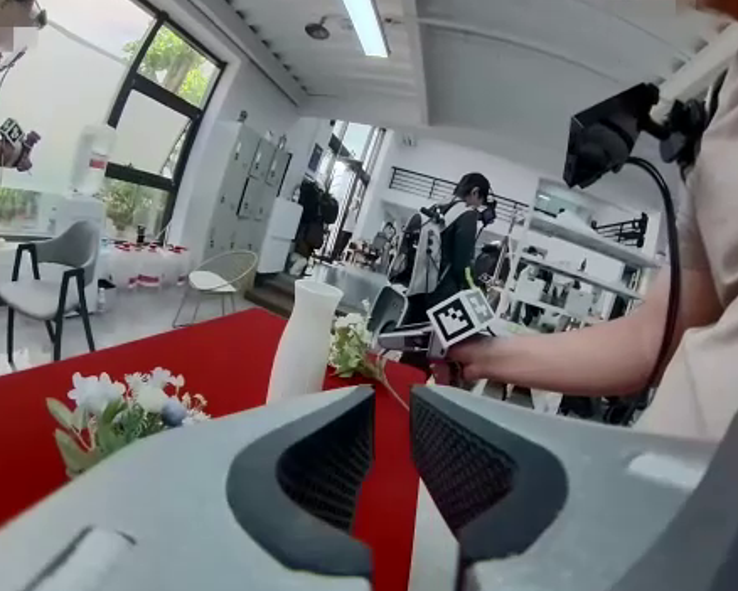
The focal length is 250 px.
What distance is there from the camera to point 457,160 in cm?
436.8

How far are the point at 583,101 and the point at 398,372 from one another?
8.921 feet

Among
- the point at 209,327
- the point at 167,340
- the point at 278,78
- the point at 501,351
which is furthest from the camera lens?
the point at 278,78

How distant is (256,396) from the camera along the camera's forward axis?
0.465 meters

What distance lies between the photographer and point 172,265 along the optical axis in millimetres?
2250

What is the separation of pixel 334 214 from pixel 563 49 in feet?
11.675

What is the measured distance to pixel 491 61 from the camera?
1.450 meters

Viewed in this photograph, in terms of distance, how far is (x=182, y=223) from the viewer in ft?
7.864

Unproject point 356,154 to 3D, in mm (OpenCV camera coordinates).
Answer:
(-272, -2557, 4190)

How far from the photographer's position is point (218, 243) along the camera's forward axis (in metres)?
2.481

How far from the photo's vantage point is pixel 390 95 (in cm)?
256.4

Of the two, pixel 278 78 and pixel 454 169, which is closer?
pixel 278 78

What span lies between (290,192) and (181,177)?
5.388 ft

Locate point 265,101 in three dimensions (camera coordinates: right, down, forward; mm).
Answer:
(-1397, -2417, 2615)

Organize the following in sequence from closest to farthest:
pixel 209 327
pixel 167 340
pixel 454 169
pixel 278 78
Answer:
1. pixel 167 340
2. pixel 209 327
3. pixel 278 78
4. pixel 454 169

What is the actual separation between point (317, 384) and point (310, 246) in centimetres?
381.5

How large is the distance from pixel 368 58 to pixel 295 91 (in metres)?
1.426

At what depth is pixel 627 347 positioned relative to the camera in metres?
0.247

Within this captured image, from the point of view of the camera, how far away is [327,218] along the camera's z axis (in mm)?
3917

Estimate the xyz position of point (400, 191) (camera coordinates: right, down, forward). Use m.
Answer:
(0.597, -2.070, 4.730)

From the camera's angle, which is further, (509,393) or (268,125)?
(268,125)

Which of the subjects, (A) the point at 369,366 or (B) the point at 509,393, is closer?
(A) the point at 369,366

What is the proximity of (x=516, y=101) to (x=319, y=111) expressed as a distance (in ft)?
8.679
